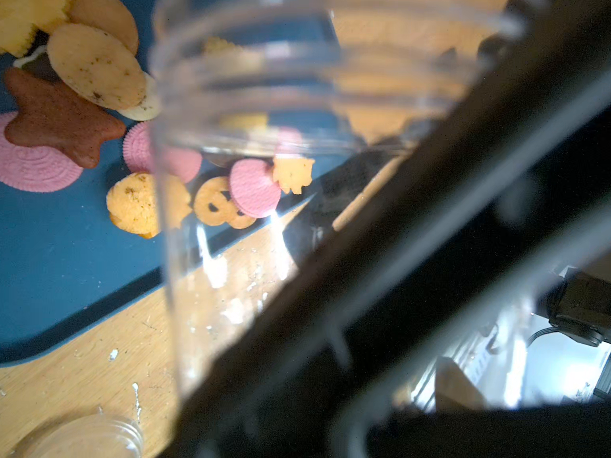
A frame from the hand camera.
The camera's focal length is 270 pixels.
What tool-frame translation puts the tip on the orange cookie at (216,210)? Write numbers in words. ten centimetres to the left, zero centimetres up and thirteen centimetres forward
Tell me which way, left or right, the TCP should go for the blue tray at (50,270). left
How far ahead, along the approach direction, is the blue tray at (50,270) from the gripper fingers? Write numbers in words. seven centimetres
